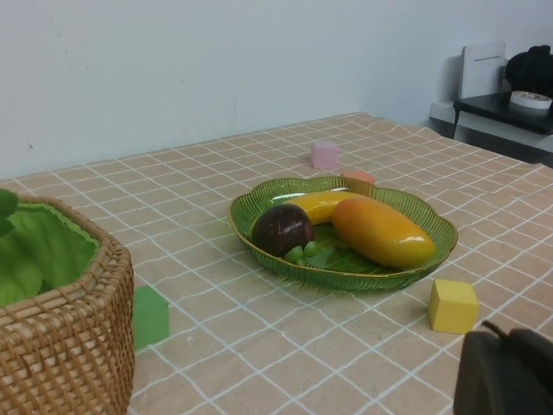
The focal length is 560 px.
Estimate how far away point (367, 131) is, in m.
1.170
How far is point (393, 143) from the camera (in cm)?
110.4
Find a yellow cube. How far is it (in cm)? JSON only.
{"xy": [452, 305], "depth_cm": 51.4}
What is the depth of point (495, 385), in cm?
9.2
